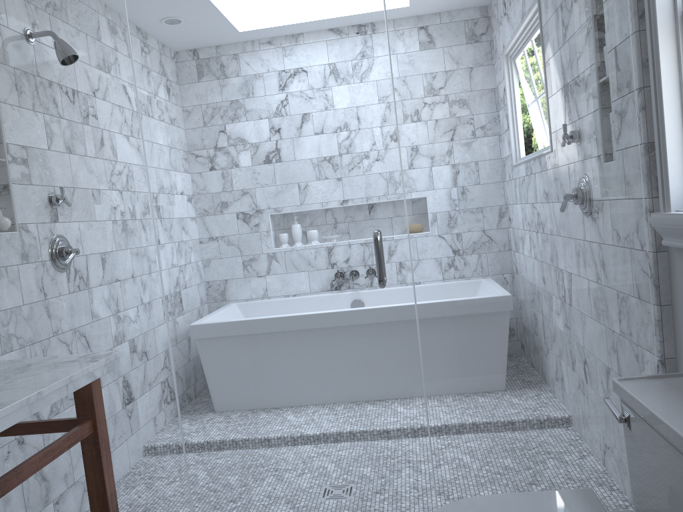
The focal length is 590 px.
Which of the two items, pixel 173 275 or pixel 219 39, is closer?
pixel 173 275

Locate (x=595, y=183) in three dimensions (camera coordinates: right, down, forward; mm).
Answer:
(1999, -570, 4659)

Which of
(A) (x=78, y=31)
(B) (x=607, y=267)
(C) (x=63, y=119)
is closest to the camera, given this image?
(B) (x=607, y=267)

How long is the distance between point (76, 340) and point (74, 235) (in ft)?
3.01

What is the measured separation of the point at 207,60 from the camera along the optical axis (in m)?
6.74

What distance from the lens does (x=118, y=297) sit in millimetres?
4986

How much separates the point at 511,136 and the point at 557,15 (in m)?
1.20

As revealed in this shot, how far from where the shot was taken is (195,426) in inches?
190

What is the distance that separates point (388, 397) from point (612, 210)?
227 cm

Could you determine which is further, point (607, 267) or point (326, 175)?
point (326, 175)

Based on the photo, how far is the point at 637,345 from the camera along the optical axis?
4066mm

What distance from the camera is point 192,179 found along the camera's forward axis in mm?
6377

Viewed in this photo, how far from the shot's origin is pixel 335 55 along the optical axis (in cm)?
663

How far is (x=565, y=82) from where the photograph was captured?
203 inches

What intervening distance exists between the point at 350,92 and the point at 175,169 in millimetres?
2066

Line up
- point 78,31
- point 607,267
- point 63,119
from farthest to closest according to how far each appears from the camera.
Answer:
point 78,31 > point 63,119 > point 607,267

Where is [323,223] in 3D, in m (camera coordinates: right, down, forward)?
(-0.19, -0.34, 6.14)

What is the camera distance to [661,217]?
1659 mm

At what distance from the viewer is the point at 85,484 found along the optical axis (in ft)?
14.3

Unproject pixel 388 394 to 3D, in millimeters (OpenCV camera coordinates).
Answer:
(386, 1136, 4854)

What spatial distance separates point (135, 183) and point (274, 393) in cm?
242

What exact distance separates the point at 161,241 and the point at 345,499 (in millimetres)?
3055

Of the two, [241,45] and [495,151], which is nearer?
[495,151]
